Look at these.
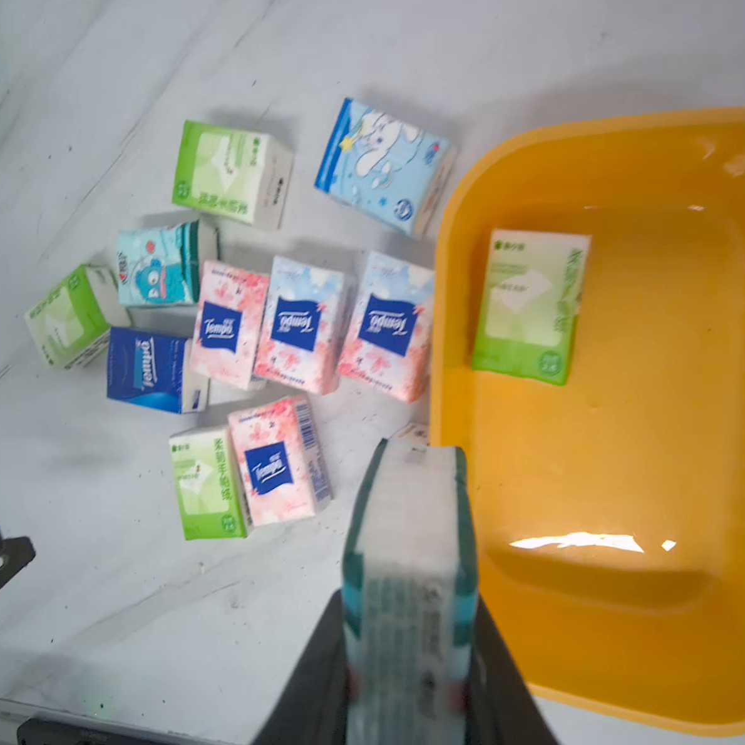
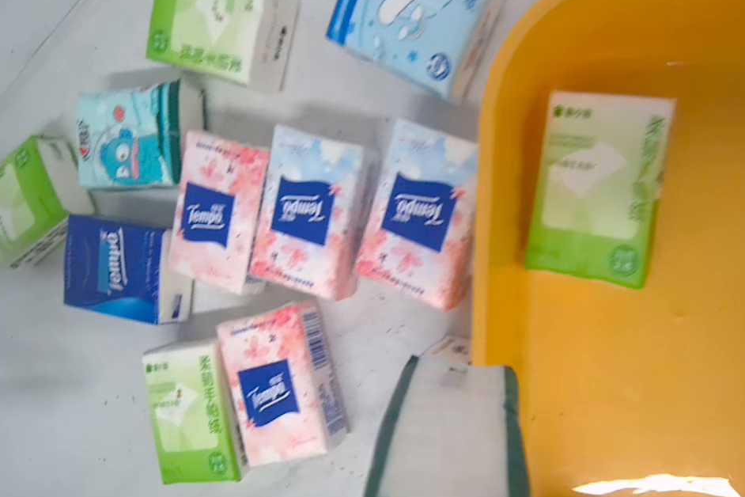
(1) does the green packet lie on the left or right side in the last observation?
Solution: right
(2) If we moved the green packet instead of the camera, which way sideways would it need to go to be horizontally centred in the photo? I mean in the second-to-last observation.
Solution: left
